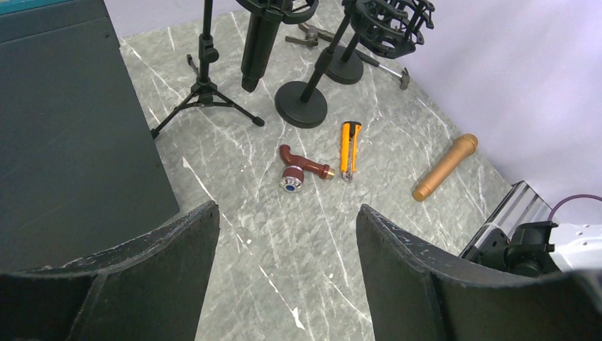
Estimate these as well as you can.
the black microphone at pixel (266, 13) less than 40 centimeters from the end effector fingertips yes
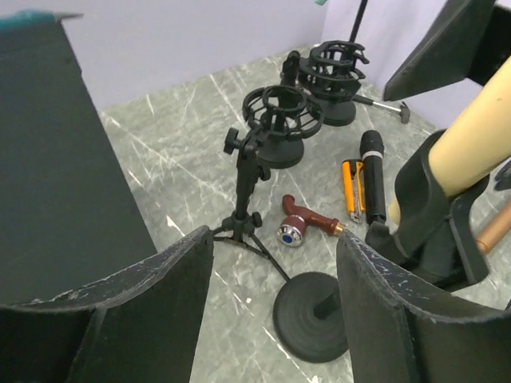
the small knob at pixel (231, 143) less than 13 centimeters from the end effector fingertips no
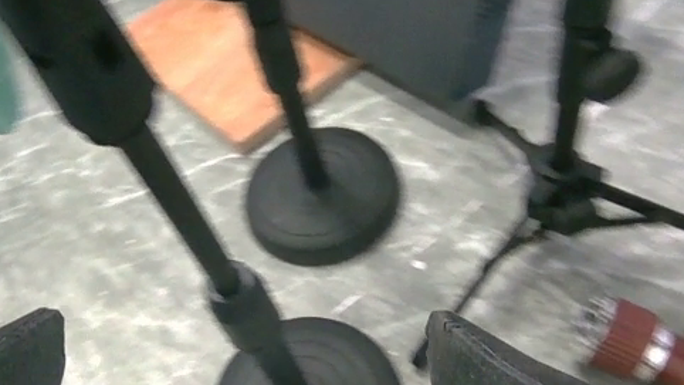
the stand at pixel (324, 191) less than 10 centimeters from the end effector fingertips no
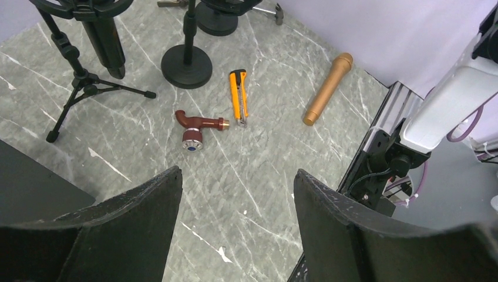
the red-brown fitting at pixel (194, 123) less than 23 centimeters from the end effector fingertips no
